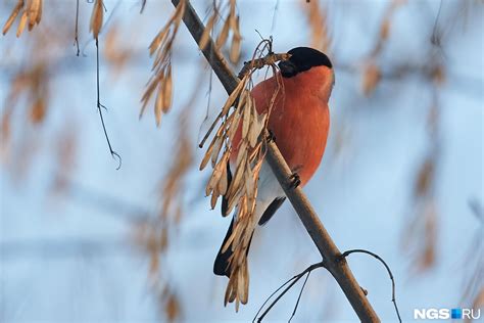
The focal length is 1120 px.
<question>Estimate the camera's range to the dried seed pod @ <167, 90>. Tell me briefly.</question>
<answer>I'd say 65.7 cm.</answer>
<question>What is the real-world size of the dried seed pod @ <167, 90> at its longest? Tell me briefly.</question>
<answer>Roughly 2.8 cm.</answer>
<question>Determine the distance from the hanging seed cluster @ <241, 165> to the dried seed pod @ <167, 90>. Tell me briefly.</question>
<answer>Just about 7.5 cm.</answer>
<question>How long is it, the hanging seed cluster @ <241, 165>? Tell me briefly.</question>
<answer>Roughly 16.6 cm.</answer>
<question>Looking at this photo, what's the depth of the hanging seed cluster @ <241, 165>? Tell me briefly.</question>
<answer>Somewhere near 69.9 cm.</answer>
